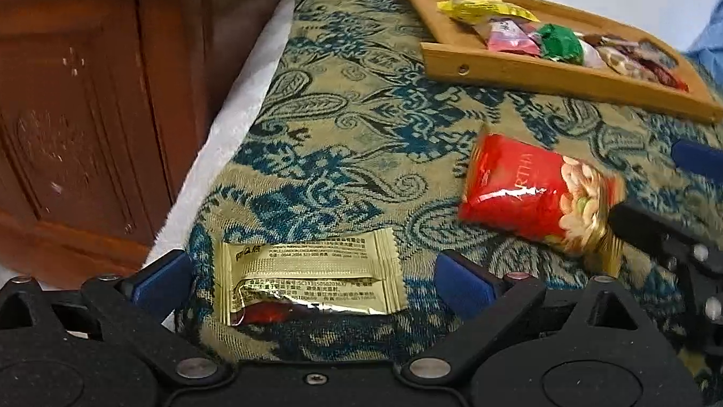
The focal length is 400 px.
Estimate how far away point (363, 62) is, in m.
0.30
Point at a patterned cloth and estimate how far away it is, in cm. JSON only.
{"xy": [350, 119], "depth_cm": 24.2}
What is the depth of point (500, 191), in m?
0.16
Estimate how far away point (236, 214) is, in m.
0.18
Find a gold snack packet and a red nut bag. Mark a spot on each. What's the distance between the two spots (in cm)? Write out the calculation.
Gold snack packet: pixel (312, 276), depth: about 14.5 cm
Red nut bag: pixel (539, 194), depth: about 15.3 cm
Gap across the image: about 10.2 cm
Depth gap = 15.3 - 14.5 = 0.8 cm
Distance = sqrt(gap across the image^2 + depth gap^2) = sqrt(10.2^2 + 0.8^2) = 10.2 cm
